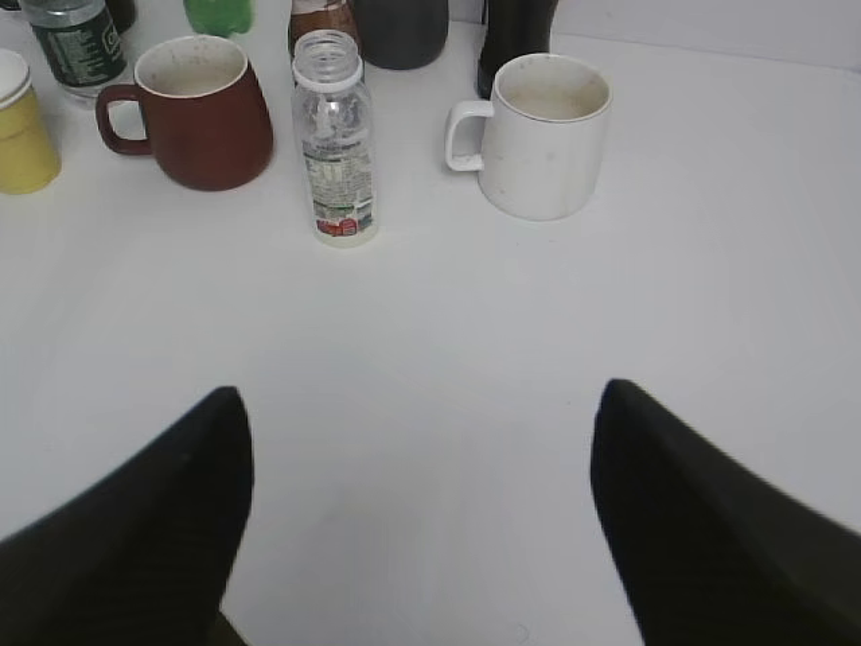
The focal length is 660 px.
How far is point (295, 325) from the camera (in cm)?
41.9
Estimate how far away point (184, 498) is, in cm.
8.9
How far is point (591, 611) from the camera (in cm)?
31.8
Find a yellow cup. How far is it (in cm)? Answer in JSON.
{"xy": [28, 155], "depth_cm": 47.3}
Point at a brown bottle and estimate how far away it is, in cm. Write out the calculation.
Location: (303, 19)
Edge pixels: (289, 28), (354, 20)
Apparent size = √((354 − 289)² + (28 − 20)²) = 65 px
True size ≈ 4.8 cm
Distance from the camera = focal length × true size ÷ apparent size = 660 × 4.8 ÷ 65 = 48.7 cm
